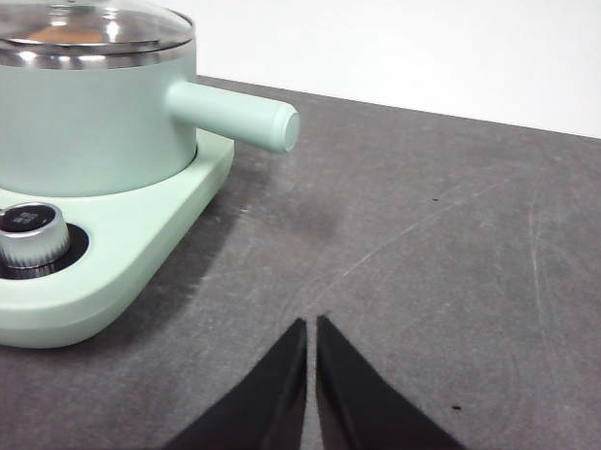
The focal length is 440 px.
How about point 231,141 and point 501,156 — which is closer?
point 231,141

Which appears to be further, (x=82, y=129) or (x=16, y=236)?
(x=82, y=129)

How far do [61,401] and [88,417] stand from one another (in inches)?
0.69

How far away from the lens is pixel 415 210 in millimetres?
422

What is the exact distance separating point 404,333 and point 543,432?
0.299 feet

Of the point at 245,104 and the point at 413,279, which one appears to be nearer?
the point at 245,104

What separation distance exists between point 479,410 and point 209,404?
14.8cm

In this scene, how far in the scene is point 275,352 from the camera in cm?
9.9

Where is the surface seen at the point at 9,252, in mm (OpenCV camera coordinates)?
(-141, 13, 216)

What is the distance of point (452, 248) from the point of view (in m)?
0.38

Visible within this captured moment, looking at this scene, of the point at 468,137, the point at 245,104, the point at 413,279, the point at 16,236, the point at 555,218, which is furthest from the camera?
the point at 468,137

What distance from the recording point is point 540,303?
32.5 centimetres

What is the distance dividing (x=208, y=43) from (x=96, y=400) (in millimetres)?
605

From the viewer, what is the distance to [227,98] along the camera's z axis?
27.7cm

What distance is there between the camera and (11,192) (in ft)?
0.91

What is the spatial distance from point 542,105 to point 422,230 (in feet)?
1.33

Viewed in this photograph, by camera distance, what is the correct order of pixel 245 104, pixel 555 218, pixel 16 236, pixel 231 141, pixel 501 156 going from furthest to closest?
pixel 501 156 > pixel 555 218 > pixel 231 141 > pixel 245 104 > pixel 16 236

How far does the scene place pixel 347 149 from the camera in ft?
1.73

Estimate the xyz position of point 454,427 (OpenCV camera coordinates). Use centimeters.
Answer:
(8.2, 10.8, 23.3)

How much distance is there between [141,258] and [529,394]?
23.7cm

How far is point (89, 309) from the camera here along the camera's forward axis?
0.22 metres

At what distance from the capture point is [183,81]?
0.29m

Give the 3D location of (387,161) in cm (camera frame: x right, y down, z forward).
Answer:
(10.2, -7.4, 51.0)
